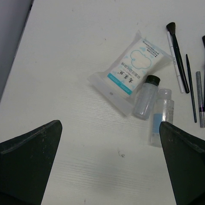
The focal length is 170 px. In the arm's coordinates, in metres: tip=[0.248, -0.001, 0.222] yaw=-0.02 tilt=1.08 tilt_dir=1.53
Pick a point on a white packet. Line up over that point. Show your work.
White packet: pixel (131, 68)
Where the gripper would land: (109, 132)
Gap right in the image: about 0.042 m
Gap up in the image: about 0.127 m
Image right, in the arm's axes = (cos(yaw), sin(yaw)) = (cos(-0.02), sin(-0.02)) = (1.000, -0.020)
Image up, in the arm's axes = (-sin(yaw), cos(yaw)) = (0.020, 1.000)
Move = gap right * image right + gap up * image up = 0.042 * (1.000, -0.020) + 0.127 * (0.020, 1.000) = (0.045, 0.126) m
Target = tip + move = (0.248, -0.001) + (0.045, 0.126) = (0.293, 0.125) m
Length of the move = sqrt(0.045^2 + 0.126^2) = 0.134 m
Lined up before moving (within 0.02 m)? 0.134 >= 0.02, so no
